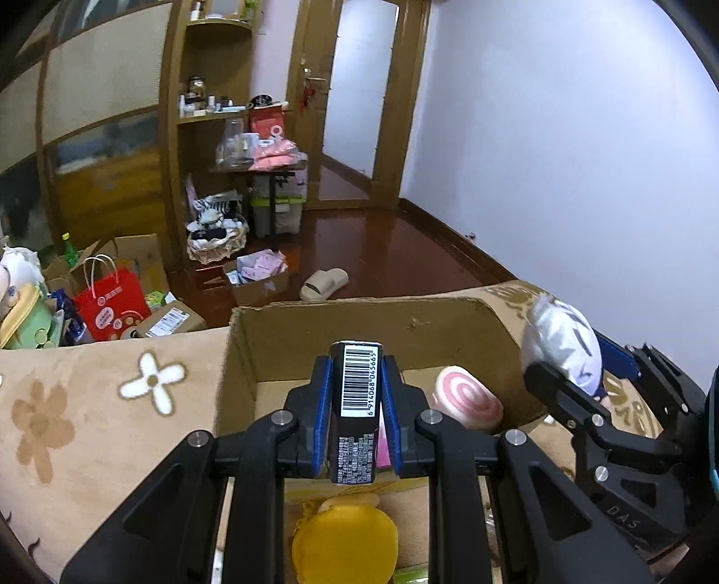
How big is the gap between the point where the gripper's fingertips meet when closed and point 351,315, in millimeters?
118

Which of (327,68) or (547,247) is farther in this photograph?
(327,68)

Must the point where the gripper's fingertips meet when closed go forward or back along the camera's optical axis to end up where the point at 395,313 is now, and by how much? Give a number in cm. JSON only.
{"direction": "forward", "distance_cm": 12.7}

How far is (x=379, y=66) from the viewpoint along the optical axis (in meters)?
1.40

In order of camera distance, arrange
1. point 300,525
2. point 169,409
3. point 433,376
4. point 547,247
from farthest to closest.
point 547,247, point 433,376, point 169,409, point 300,525

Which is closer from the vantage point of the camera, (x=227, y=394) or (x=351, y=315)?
(x=227, y=394)

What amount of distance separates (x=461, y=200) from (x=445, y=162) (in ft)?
0.97

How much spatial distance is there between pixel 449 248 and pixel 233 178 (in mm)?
1343

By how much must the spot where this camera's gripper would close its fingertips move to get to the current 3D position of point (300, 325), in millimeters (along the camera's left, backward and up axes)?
(49, -113, 6)

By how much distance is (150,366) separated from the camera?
0.862 feet

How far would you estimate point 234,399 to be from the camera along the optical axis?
0.598ft

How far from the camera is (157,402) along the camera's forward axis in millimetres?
231

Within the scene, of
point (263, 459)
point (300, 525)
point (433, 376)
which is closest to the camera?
point (263, 459)

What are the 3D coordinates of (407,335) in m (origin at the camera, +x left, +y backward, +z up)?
(-0.053, -0.278, -0.043)

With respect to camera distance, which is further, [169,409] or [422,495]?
[169,409]

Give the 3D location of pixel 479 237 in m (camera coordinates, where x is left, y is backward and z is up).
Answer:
(-0.730, -1.501, 0.328)

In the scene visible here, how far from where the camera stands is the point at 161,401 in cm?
23.3

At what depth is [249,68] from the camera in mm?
898

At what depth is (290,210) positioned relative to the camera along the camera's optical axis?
140.6 cm

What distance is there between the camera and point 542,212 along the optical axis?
107.4cm

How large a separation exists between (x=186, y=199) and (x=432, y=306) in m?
1.21

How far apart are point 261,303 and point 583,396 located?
1.07 m

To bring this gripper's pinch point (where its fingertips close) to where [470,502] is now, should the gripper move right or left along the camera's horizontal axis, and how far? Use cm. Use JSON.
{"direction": "right", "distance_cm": 2.6}

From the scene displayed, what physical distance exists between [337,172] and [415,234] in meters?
0.70

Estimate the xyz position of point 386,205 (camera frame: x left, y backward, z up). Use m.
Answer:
(-0.238, -2.103, 0.688)

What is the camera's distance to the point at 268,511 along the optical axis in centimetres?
4.3

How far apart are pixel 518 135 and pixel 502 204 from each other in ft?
1.32
